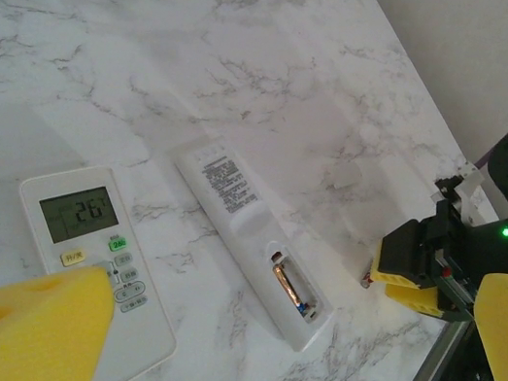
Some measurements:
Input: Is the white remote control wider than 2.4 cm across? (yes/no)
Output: Yes
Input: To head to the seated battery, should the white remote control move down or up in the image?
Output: down
